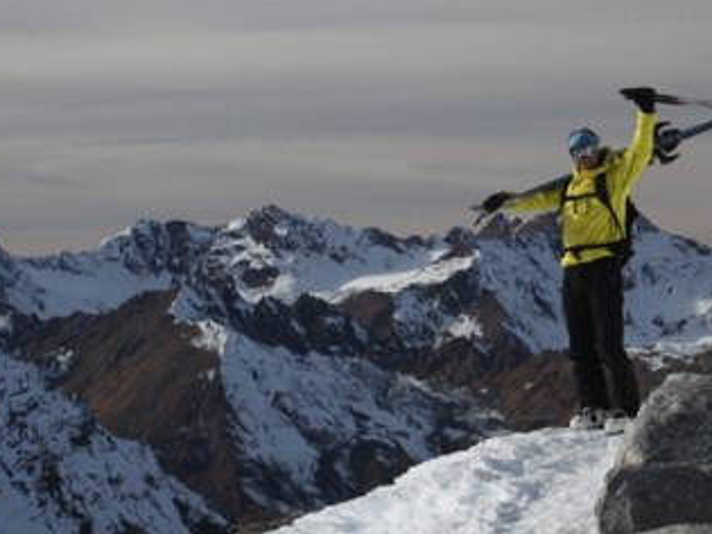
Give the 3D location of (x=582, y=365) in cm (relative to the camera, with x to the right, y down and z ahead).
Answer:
(278, 121, 2302)

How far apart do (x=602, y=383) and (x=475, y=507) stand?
14.0 feet

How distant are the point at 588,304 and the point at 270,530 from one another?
185 inches

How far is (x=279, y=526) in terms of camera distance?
2287 centimetres

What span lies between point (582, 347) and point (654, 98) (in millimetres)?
3161

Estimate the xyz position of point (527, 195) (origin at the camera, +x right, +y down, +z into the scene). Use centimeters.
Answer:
(212, -88, 2313)

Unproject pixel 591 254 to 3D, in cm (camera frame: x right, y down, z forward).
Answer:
(281, -15, 2234)

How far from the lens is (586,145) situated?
22158mm

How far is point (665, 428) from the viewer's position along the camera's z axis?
1701 centimetres

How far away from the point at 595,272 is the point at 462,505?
13.2 feet

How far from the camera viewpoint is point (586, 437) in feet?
71.2

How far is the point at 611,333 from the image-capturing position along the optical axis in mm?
22565

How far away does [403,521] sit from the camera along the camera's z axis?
66.0 feet

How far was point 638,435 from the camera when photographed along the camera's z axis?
17079mm

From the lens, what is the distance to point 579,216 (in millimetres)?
22273

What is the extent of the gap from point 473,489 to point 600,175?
444cm

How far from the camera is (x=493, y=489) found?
64.9 ft

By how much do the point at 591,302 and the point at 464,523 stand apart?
4315 mm
